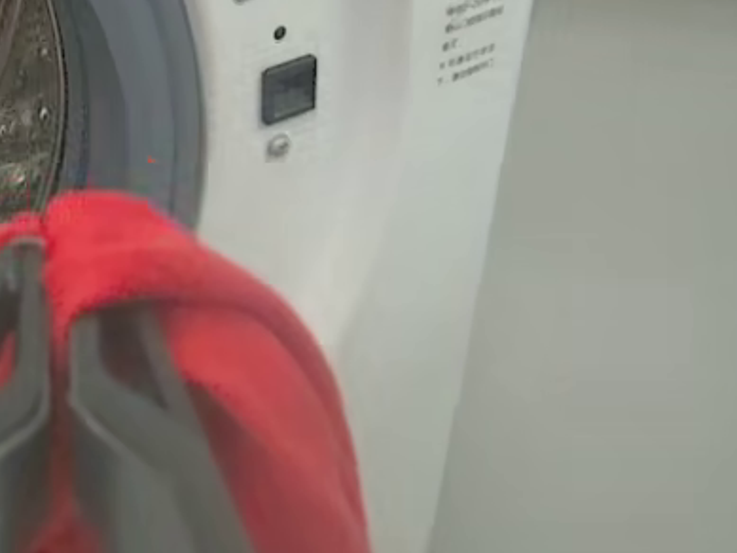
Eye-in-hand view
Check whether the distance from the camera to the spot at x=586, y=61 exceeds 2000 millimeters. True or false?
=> false
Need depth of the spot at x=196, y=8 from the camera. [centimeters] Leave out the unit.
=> 29.2
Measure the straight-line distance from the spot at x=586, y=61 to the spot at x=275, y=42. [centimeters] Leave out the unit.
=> 111.5
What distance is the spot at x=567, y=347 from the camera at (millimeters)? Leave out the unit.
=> 950
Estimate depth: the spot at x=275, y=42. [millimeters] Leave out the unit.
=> 320
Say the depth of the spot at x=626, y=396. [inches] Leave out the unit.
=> 35.7
